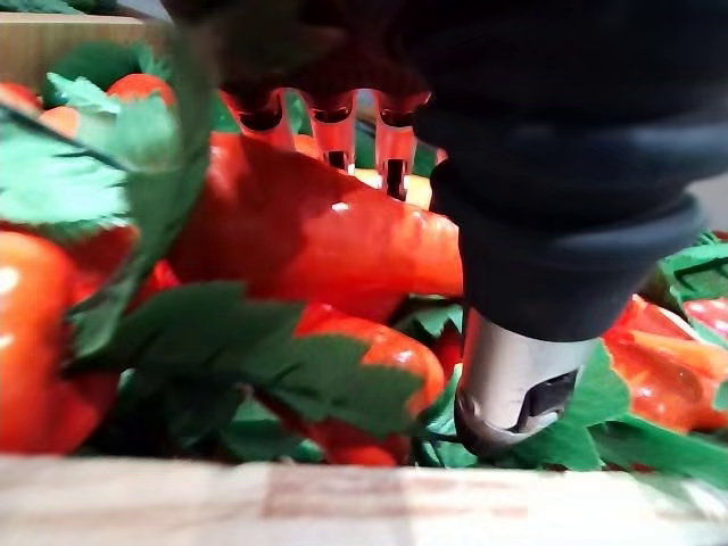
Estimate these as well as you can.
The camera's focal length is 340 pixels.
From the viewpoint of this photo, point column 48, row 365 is 3 inches away.
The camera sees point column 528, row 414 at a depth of 3 inches.
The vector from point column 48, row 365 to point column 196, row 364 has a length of 1 inch.
